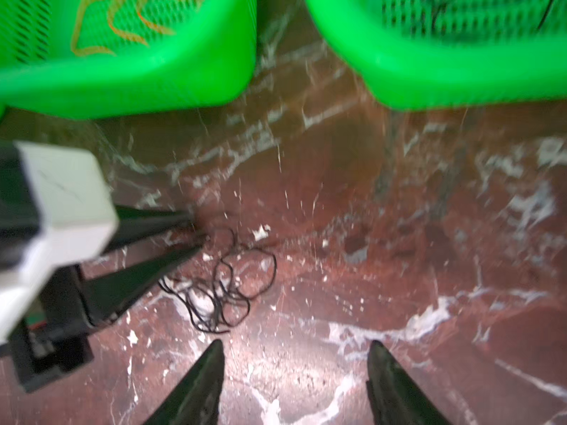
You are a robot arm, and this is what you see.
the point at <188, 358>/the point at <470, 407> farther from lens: The point at <188, 358>.
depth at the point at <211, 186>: 8.1 inches.
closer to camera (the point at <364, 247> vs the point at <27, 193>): The point at <27, 193>.
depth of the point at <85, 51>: 9.4 inches.
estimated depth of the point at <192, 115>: 8.5 inches.
